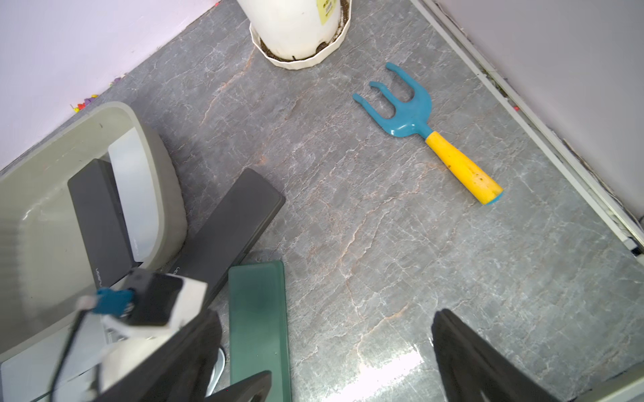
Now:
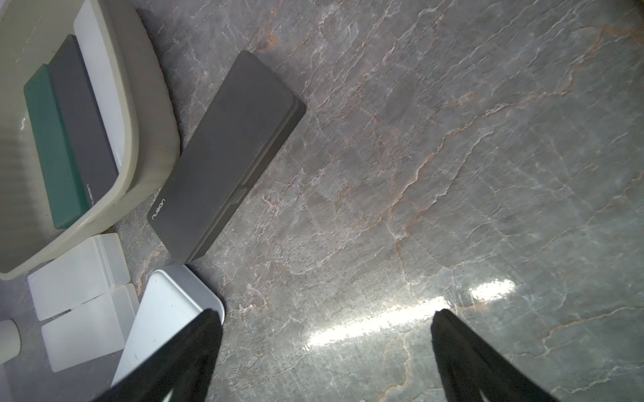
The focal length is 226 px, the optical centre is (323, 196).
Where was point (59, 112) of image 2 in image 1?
[85, 204]
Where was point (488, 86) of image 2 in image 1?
[383, 188]
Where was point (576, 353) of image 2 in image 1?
hidden
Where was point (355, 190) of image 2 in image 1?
[318, 249]
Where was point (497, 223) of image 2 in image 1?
[398, 261]
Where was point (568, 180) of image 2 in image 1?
[426, 235]
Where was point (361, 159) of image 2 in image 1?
[321, 229]
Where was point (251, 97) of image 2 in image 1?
[251, 194]
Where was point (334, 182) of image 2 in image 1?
[305, 244]
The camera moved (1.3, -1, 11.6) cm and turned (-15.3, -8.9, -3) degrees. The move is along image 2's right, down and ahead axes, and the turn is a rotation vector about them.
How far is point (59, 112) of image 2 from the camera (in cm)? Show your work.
Match in image 1: (85, 204)
Lens distortion: small
Corrected for the turn = (85, 204) rotated by (15.3, 8.9, 3) degrees = (145, 135)
Parallax in x = 145 - 59 = 86 px
Pixels from centre = 145 - 323 = -178 px
Depth = (focal length * move right - pixels from centre * move ahead) / parallax = (226 * 1.3 - (-178) * 11.6) / 86 = (293.8 - (-2064.8)) / 86 = 2358.6 / 86 = 27.4 cm
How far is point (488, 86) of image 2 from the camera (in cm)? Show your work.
Match in image 1: (383, 188)
Lens distortion: small, but non-square pixels can throw off triangulation
Estimated depth: about 15.4 cm
